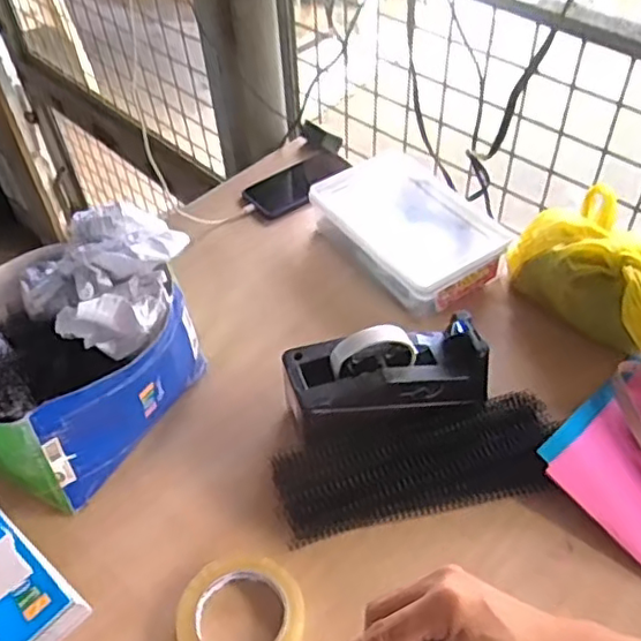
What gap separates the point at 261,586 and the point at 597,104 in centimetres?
61.7

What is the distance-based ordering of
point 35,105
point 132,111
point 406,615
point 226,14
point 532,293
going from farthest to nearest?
point 35,105 → point 132,111 → point 226,14 → point 532,293 → point 406,615

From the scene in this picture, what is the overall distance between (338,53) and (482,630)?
0.852 metres

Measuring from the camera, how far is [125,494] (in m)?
0.685

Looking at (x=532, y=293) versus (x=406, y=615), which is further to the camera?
(x=532, y=293)

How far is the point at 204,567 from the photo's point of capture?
2.013 feet

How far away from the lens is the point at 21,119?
2061mm

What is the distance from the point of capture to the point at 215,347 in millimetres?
807

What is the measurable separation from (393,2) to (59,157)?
4.989 feet

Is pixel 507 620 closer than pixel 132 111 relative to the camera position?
Yes

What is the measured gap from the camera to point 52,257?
2.341 ft

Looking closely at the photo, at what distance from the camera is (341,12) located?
3.085 feet

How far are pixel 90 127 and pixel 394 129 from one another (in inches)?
41.63

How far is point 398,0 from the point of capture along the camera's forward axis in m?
0.856

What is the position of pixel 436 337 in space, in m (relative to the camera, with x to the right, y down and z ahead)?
(0.123, 0.018, 0.727)

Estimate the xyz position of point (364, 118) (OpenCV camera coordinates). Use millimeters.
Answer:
(67, -304, 1045)

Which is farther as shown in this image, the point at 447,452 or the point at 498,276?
the point at 498,276

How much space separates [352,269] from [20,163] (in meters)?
1.606

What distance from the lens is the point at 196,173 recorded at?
1.440 metres

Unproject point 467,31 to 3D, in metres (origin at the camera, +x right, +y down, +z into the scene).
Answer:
(0.175, -0.342, 0.826)

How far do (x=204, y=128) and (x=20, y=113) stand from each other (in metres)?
1.068

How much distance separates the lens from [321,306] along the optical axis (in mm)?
844

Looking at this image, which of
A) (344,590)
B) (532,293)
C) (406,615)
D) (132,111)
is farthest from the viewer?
(132,111)
